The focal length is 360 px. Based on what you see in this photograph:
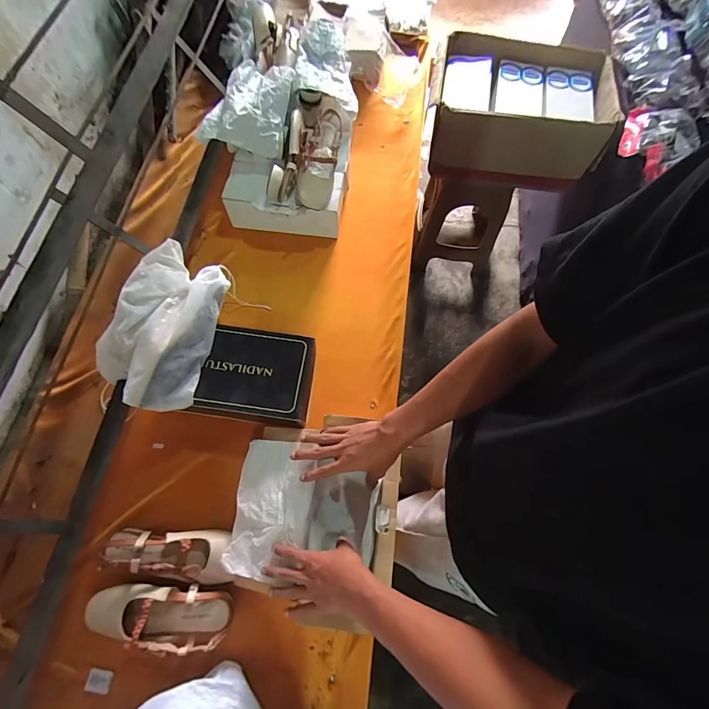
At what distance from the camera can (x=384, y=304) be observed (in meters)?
0.841

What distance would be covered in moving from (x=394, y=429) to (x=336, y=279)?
0.469 meters

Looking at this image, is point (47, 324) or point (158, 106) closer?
point (47, 324)

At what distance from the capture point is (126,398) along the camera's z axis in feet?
1.878

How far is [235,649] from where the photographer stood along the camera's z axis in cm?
61.2

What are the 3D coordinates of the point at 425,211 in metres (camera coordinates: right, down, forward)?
(0.340, -0.684, 1.704)

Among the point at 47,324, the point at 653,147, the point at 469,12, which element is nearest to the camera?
the point at 47,324

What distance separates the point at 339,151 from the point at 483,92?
0.636 metres

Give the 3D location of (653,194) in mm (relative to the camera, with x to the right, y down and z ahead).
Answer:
(216, -116, 256)

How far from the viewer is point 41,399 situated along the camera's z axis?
70.4 centimetres

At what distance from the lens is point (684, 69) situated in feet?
3.405

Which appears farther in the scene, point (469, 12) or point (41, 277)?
point (469, 12)

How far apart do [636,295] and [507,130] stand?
106.5cm

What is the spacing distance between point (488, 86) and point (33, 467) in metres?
1.571

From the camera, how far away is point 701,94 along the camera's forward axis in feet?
3.356

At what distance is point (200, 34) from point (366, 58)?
52.3cm

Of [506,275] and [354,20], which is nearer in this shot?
[354,20]

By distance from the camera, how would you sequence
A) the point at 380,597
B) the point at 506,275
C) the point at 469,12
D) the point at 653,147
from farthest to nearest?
the point at 469,12
the point at 506,275
the point at 653,147
the point at 380,597

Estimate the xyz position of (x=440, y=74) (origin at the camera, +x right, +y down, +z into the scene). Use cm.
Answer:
(26.2, -84.9, 107.5)

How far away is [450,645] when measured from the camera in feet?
1.128

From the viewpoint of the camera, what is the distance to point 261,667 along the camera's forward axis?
2.001ft

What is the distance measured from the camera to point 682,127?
37.60 inches

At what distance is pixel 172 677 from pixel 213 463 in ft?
1.105
